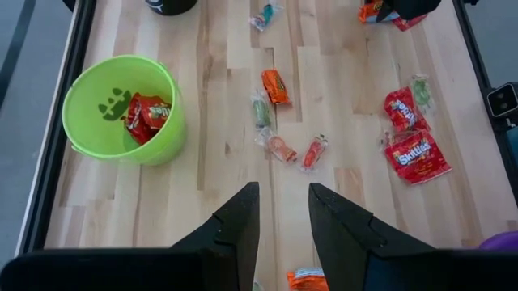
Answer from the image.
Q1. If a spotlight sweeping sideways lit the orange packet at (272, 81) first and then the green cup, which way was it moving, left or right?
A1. left

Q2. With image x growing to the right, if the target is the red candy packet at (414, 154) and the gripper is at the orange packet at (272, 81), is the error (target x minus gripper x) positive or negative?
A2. positive

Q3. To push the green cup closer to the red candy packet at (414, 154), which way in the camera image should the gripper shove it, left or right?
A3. right

